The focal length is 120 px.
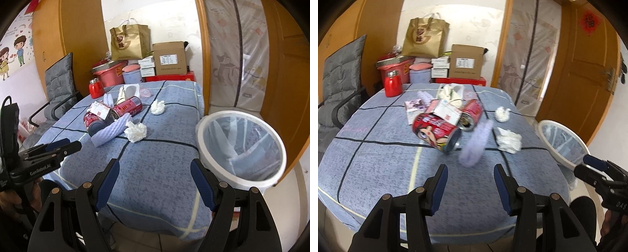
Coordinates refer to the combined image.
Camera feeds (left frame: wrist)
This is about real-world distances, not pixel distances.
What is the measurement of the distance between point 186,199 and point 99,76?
3.568ft

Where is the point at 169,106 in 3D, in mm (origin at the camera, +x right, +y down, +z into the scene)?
(46, -69, 349)

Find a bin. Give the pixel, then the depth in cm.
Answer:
(241, 147), 32.2 cm

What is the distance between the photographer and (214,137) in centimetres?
31.3

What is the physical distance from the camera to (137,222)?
190 millimetres

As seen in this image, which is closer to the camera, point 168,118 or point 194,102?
point 168,118

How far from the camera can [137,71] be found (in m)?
0.911

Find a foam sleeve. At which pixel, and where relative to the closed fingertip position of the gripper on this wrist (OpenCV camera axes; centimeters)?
(111, 130), offset (-9.9, -3.7, 13.5)

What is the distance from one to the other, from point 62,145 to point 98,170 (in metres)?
0.093

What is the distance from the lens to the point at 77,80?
76.3 cm

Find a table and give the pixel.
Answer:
[155,174]

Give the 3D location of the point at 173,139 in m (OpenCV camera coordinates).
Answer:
(0.040, 0.020, 0.242)

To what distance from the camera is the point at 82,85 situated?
0.834m

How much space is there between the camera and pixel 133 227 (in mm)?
243

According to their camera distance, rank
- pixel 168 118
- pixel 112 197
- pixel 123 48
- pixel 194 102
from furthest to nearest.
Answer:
pixel 123 48 > pixel 194 102 > pixel 168 118 > pixel 112 197

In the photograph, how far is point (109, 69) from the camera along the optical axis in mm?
850

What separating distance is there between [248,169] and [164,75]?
84.6 centimetres

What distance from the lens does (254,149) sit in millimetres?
269

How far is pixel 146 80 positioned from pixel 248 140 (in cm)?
93.3

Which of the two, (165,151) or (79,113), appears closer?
(165,151)
